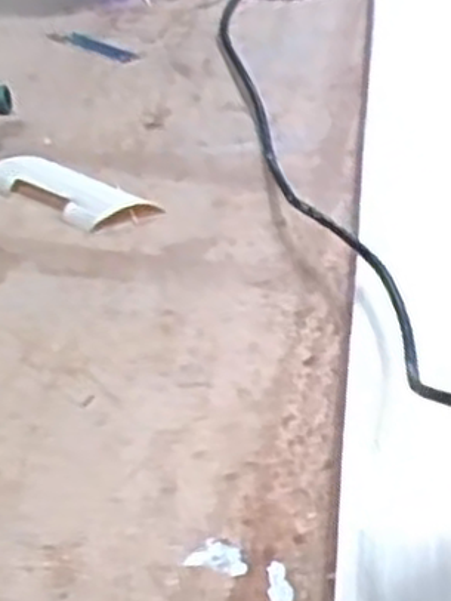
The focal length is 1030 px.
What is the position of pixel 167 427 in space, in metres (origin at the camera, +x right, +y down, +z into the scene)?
(-0.036, 0.079, 0.643)

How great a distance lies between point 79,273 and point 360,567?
336mm

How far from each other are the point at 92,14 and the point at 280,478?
615 millimetres

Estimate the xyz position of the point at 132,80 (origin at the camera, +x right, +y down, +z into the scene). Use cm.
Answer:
(-8.1, -19.2, 94.0)

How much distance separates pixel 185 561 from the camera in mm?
572

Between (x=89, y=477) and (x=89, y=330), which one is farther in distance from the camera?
(x=89, y=330)

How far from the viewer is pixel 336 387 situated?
649 millimetres

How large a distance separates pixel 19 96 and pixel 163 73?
0.422ft

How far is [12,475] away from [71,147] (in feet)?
1.115

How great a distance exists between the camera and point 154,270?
2.487 ft

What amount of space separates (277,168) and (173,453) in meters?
0.284

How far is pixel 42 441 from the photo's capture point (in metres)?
0.653

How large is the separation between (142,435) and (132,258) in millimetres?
175

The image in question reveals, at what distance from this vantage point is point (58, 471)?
2.079 ft

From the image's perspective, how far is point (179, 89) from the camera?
0.922 metres

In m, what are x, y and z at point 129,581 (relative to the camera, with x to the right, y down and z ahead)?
(-0.053, 0.155, 0.568)

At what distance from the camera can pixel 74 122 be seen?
91.0 cm

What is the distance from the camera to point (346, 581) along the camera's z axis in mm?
529

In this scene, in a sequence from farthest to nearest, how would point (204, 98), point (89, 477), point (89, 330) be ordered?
point (204, 98) → point (89, 330) → point (89, 477)

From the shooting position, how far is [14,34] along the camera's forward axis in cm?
102.6

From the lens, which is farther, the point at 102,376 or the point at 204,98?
the point at 204,98

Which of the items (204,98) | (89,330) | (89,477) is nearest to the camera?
(89,477)
